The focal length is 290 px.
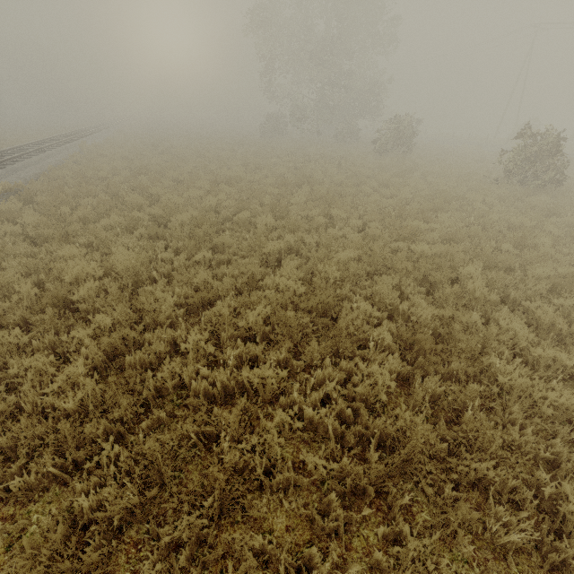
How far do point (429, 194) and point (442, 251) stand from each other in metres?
5.80

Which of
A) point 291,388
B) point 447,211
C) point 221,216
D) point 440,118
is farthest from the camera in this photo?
point 440,118

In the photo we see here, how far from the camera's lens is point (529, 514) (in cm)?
295

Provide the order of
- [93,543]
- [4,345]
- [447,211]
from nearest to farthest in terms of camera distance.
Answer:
[93,543] < [4,345] < [447,211]

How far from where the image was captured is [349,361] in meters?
4.40

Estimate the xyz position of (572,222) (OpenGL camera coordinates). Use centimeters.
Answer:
(1005, 226, -1009)

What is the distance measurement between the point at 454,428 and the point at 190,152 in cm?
2459

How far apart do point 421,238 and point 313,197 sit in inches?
183

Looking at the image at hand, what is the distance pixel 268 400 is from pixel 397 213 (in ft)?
28.7

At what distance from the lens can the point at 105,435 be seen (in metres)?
3.41

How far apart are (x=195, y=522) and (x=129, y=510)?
0.64 m

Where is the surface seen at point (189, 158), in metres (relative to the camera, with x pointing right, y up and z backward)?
(-6.50, 8.60, -19.17)

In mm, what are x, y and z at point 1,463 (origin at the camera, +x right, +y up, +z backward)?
(-3229, -1992, -3244)

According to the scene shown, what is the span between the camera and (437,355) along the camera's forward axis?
178 inches

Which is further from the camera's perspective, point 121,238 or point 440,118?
point 440,118

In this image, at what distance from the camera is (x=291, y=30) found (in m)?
29.2

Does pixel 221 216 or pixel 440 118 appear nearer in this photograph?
pixel 221 216

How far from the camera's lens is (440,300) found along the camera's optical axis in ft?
18.7

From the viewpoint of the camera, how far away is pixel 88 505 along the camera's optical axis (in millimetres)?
2777

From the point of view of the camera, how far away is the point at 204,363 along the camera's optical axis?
13.9 feet

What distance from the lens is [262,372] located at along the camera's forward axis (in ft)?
12.3

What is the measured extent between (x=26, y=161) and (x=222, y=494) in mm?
20311

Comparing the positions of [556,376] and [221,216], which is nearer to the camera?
[556,376]
